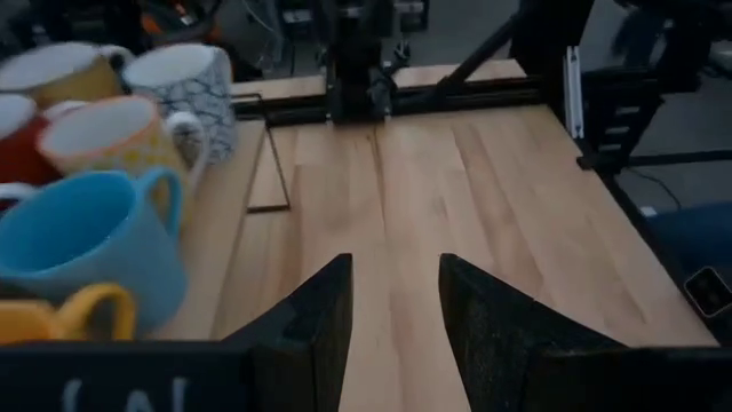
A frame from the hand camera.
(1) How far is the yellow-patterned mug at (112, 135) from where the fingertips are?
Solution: around 26.5 cm
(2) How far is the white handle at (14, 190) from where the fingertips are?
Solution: around 28.0 cm
